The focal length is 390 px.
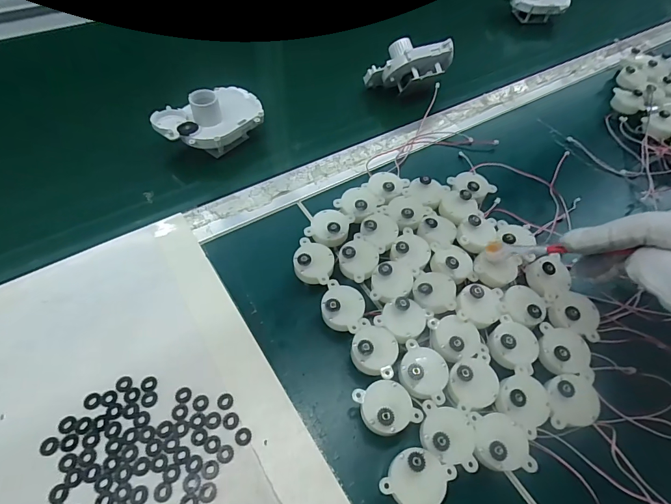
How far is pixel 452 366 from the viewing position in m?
0.27

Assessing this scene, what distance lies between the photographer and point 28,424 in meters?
0.25

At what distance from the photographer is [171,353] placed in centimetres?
28.3

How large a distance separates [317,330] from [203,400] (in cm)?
9.4

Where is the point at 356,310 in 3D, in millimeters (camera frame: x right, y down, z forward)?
(16, 43, 284)

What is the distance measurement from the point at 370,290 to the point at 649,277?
17.7 centimetres

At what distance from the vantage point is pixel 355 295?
0.29m

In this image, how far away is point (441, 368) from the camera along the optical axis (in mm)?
264

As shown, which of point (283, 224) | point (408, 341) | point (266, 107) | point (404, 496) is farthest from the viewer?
point (266, 107)

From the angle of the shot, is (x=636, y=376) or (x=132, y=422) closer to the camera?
(x=132, y=422)

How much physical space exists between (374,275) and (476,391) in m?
0.11

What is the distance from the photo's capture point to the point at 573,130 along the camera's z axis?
0.46 metres

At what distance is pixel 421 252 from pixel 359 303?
0.07 m

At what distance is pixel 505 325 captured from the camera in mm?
283

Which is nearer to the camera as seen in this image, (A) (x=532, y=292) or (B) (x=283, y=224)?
(A) (x=532, y=292)

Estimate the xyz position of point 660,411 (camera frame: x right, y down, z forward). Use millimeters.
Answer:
(230, 113, 274)

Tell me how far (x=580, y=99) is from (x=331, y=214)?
0.41 meters

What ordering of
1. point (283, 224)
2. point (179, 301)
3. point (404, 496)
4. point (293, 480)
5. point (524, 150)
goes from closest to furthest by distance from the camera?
point (404, 496)
point (293, 480)
point (179, 301)
point (283, 224)
point (524, 150)

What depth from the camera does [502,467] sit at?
0.23m

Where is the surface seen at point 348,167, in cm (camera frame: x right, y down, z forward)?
(1.4, -8.9, 40.6)

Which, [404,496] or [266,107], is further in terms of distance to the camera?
[266,107]

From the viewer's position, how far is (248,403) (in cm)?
26.6

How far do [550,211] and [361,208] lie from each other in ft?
0.63
